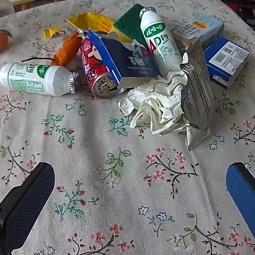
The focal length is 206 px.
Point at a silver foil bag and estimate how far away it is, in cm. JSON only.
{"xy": [196, 94], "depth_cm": 19.1}
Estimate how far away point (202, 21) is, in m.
0.320
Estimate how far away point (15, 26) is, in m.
0.329
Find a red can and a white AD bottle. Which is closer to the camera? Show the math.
Red can: pixel (99, 73), depth ~ 22.8 cm
White AD bottle: pixel (160, 43), depth ~ 26.2 cm
Compare the depths: 22.8 < 26.2
Answer: red can
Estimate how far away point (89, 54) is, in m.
0.247
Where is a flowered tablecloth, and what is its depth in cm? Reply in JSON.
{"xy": [115, 180], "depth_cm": 19.2}
